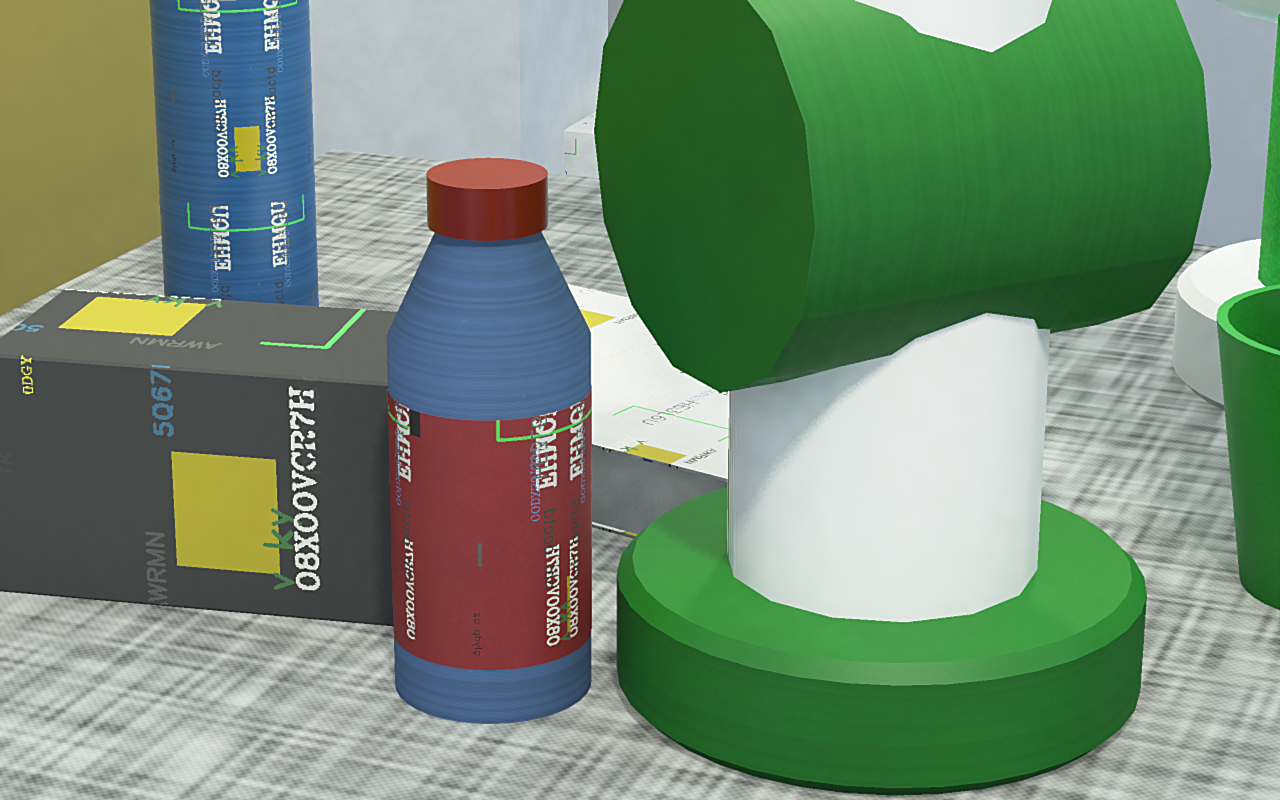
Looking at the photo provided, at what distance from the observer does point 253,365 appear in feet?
2.595

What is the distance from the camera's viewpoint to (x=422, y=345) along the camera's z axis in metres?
0.719

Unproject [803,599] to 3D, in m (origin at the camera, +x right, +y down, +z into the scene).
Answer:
(0.040, 0.049, 0.726)

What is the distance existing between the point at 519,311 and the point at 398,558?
0.075m

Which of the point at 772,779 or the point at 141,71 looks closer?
the point at 772,779

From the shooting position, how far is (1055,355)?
1.026 metres

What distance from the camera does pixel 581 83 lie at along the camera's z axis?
3756 millimetres

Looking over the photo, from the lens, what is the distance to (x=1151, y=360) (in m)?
1.021

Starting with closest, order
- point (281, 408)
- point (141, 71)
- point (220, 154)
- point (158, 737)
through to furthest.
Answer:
point (158, 737), point (281, 408), point (220, 154), point (141, 71)

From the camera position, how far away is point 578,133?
3.718 meters

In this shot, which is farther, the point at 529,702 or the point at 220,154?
the point at 220,154

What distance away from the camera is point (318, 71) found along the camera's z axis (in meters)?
3.673

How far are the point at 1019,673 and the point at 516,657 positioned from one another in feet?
0.419

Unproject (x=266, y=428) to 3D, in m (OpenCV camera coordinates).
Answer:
(-0.100, 0.008, 0.789)

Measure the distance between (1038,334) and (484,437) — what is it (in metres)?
0.138

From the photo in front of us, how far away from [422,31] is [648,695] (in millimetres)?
2927

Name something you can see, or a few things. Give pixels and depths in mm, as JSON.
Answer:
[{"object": "box", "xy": [198, 455], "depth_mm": 796}]

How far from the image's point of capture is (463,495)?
72.5 centimetres
